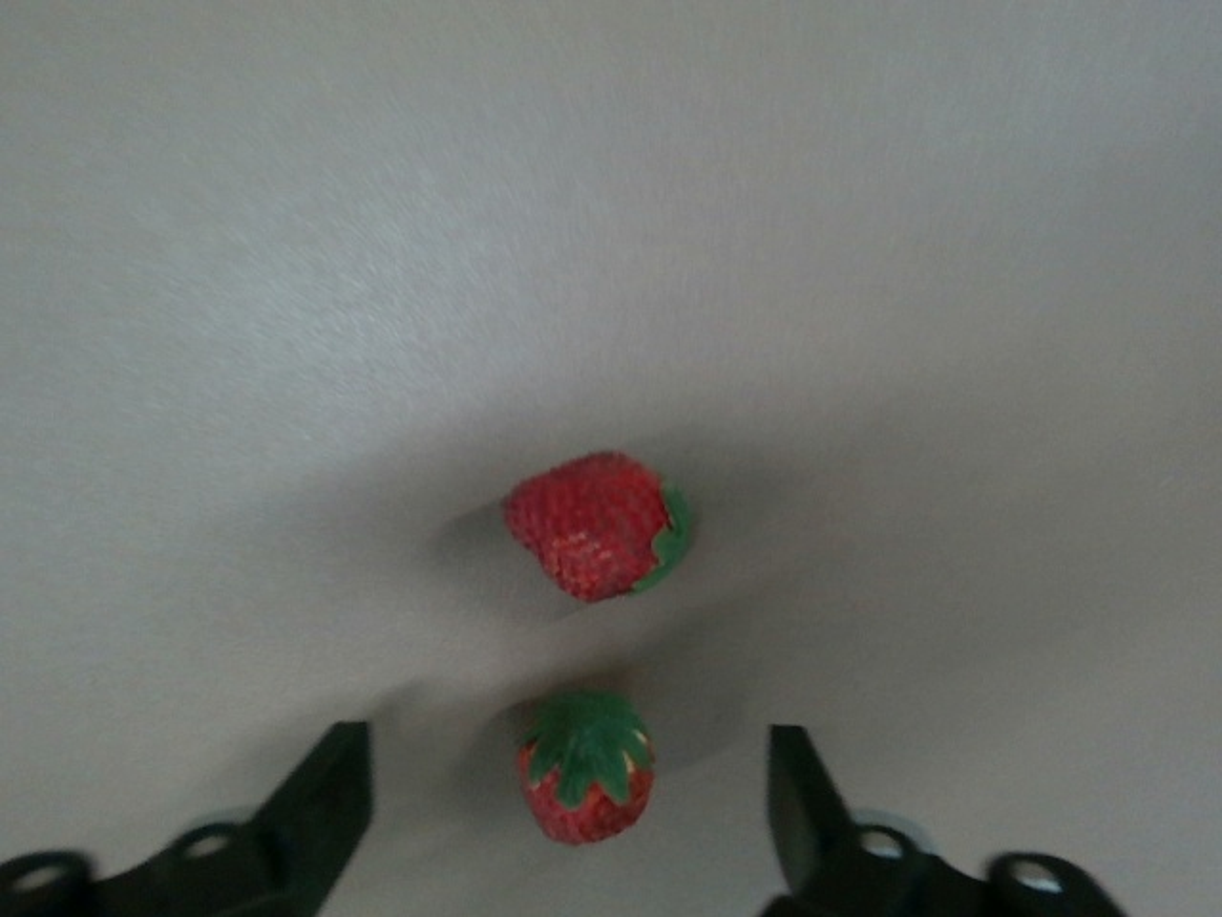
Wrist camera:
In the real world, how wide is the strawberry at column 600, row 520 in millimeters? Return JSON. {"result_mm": 32}
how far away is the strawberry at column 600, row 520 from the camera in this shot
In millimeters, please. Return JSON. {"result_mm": 150}
